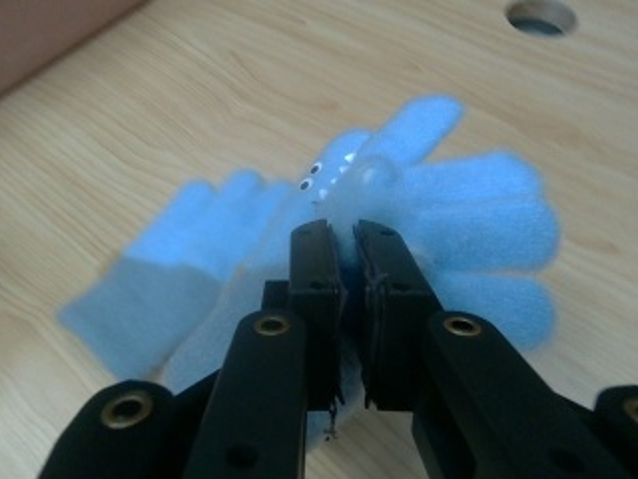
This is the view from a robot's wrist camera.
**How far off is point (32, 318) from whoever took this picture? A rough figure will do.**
about 8 in

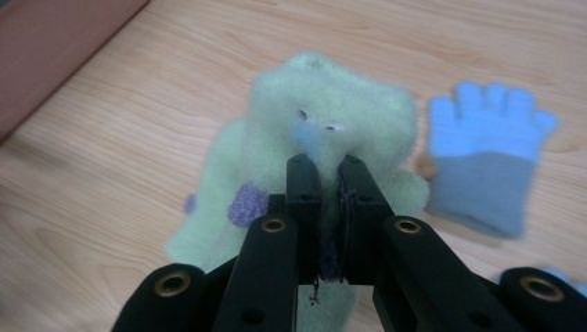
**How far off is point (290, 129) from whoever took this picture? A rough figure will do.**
about 4 in

